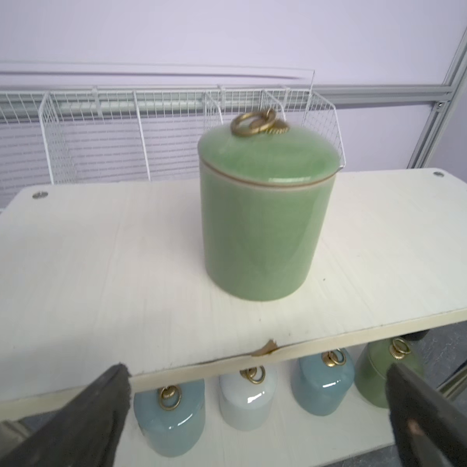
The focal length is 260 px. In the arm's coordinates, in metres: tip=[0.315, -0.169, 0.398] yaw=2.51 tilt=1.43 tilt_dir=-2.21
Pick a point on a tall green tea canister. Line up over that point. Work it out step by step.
Tall green tea canister: pixel (265, 214)
Going straight down, the gripper lands at: (245, 426)
Offset right in the image ~ 0.005 m
Offset up in the image ~ 0.062 m
Image right, in the arm's axes = (cos(yaw), sin(yaw)) = (cos(2.51), sin(2.51)) = (-0.807, 0.590)
Image up, in the arm's axes = (-sin(yaw), cos(yaw)) = (-0.590, -0.807)
Move = offset right * image right + offset up * image up = 0.005 * (-0.807, 0.590) + 0.062 * (-0.590, -0.807) = (-0.041, -0.047) m
New position = tip + move = (0.315, -0.169) + (-0.041, -0.047) = (0.274, -0.216) m
Length of the move = sqrt((-0.041)**2 + (-0.047)**2) = 0.062 m
Already lined up (within 0.02 m)? 0.062 >= 0.02, so no
